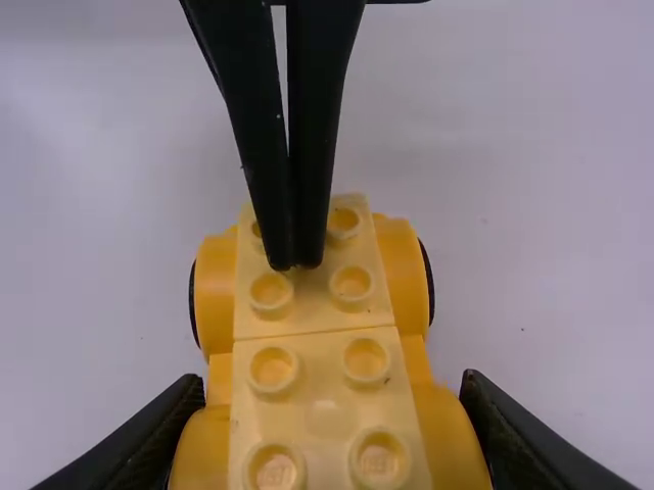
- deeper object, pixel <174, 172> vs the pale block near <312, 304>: pixel <174, 172>
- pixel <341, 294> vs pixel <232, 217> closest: pixel <341, 294>
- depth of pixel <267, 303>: 8.0 centimeters
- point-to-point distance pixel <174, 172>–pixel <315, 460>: 13.6 centimeters
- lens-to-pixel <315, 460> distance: 6.3 centimeters
